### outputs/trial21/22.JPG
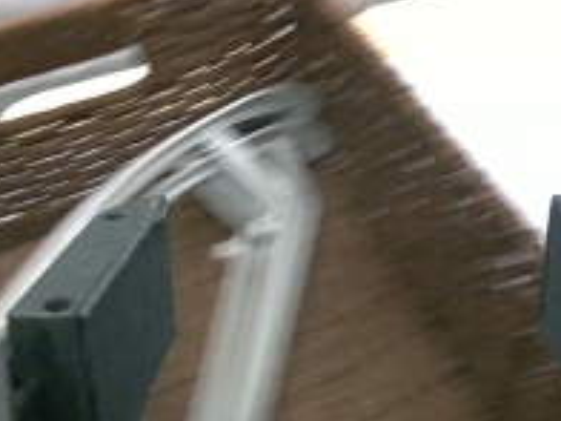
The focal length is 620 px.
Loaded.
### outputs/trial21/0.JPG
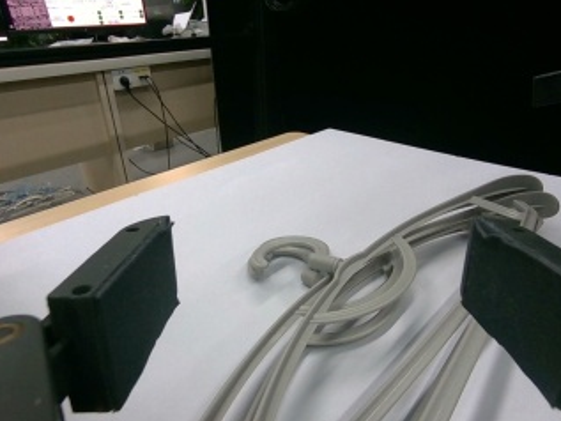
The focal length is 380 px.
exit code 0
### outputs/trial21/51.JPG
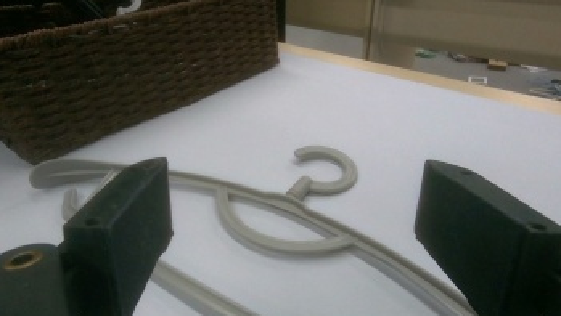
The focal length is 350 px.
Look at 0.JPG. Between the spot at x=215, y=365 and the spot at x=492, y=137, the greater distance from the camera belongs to the spot at x=492, y=137.
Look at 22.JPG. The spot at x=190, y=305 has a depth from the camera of 313 mm.
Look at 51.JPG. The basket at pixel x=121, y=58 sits 368 mm from the camera.
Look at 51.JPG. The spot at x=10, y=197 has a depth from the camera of 303 mm.
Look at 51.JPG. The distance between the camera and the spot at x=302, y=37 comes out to 2073 mm.
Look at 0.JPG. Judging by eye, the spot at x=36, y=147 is 1548 mm from the camera.
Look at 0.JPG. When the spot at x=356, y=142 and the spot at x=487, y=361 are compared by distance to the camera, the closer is the spot at x=487, y=361.
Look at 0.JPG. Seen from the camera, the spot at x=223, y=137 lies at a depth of 1662 mm.
